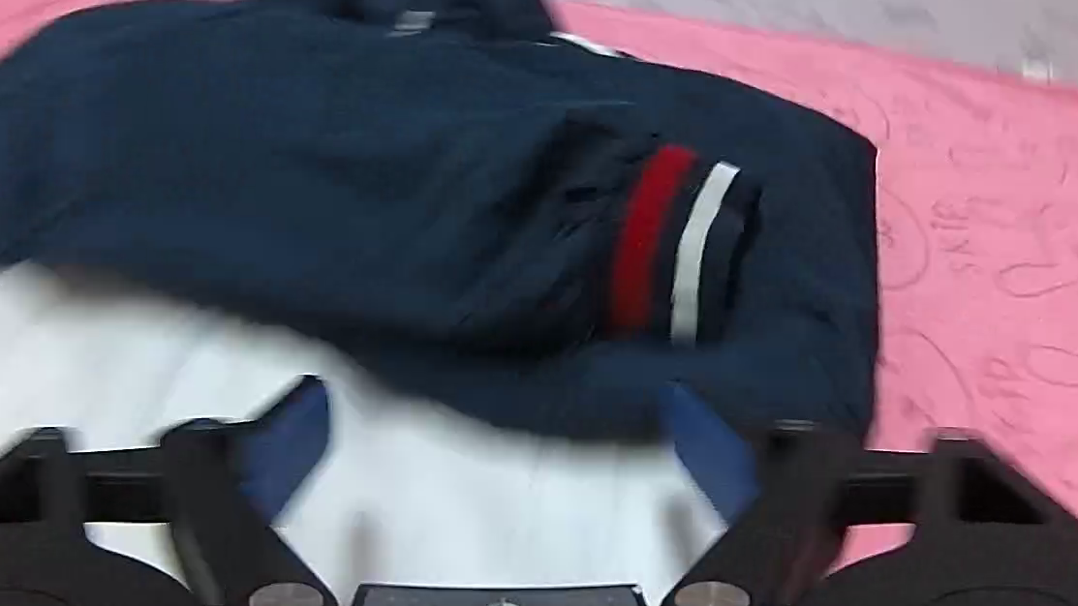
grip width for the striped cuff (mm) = 42
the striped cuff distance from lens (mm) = 249
